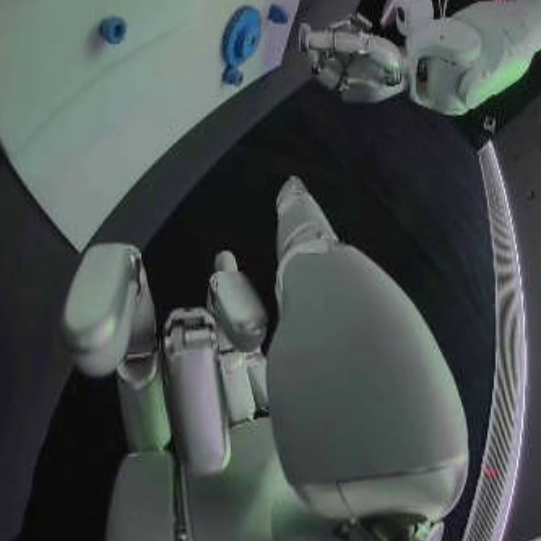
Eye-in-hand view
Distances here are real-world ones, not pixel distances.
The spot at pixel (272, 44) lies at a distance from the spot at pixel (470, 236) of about 1512 millimeters.
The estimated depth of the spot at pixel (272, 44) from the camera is 280 millimeters.
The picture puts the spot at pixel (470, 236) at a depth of 1048 millimeters.
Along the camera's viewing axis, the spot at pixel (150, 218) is 286 millimeters out.
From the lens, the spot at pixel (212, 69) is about 211 millimeters away.
